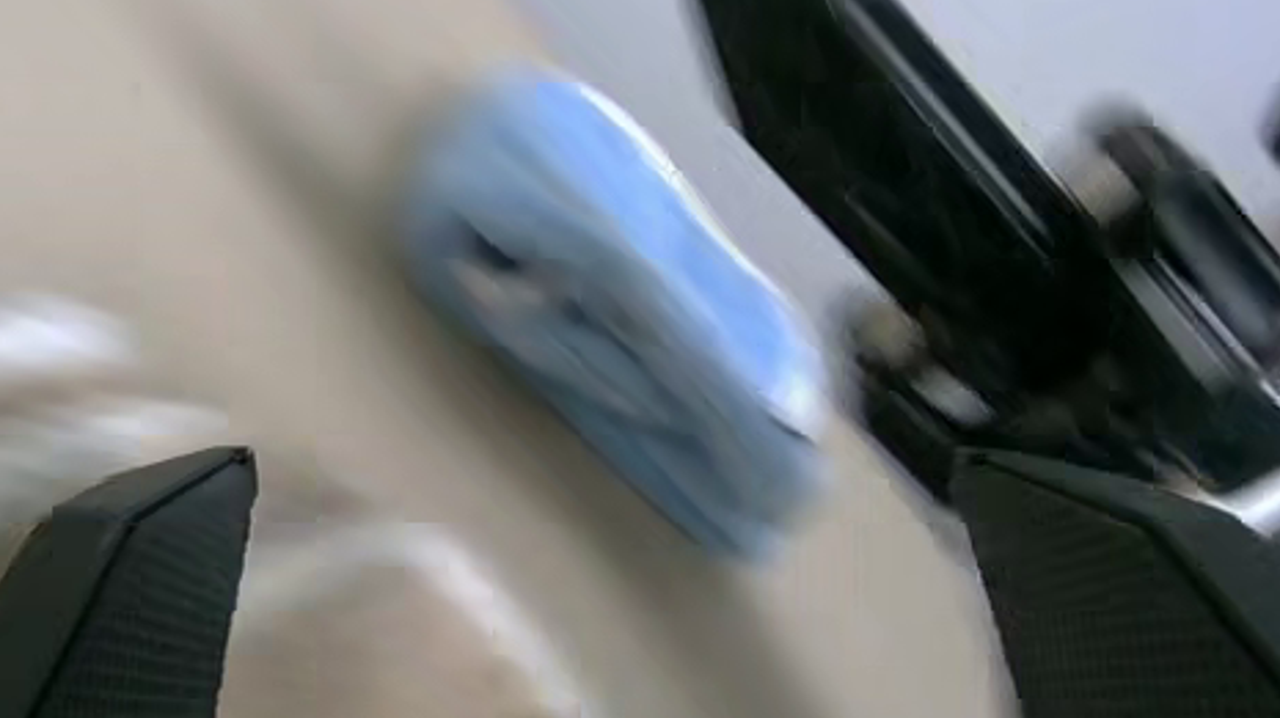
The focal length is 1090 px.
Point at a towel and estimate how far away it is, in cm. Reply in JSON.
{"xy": [557, 237], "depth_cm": 28.7}
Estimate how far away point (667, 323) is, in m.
0.293
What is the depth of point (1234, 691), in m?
0.065
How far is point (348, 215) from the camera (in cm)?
31.1
